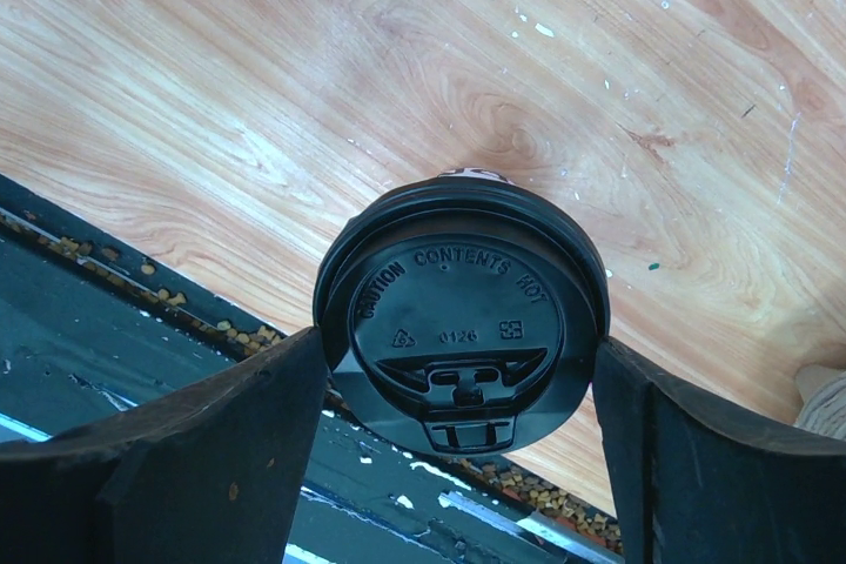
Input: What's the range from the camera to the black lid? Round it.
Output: around 13 cm
